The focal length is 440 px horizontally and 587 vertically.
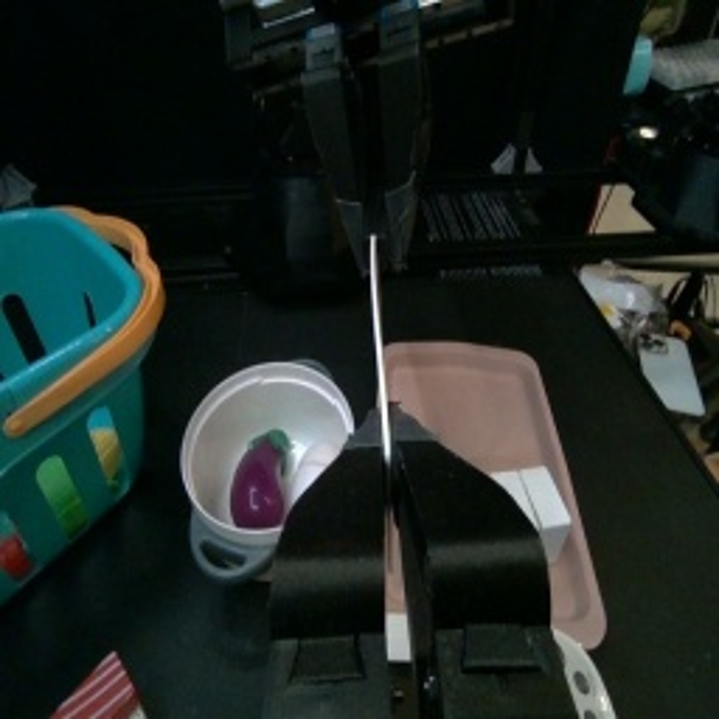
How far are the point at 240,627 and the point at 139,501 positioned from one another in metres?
0.115

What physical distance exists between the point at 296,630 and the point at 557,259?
0.535 metres

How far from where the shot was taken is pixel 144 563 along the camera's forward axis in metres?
0.300

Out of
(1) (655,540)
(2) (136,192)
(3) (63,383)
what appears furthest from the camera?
(2) (136,192)

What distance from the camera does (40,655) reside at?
264 millimetres

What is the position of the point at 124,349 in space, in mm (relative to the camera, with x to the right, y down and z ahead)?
(-138, -6, 256)

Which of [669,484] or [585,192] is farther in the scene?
[585,192]

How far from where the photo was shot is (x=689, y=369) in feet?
2.081

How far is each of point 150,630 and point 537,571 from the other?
27.6 cm

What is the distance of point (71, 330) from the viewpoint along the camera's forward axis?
1.187ft

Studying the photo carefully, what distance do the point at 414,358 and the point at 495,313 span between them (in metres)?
0.114

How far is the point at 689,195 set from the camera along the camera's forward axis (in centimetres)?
50.9

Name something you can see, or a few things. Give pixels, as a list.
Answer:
- teal basket (57,338)

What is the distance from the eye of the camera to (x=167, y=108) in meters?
0.549

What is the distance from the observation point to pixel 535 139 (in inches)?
24.18

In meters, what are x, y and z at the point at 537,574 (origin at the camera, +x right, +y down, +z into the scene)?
(0.030, 0.027, 0.074)

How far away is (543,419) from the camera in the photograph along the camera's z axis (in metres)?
0.367

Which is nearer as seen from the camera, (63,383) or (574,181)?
(63,383)
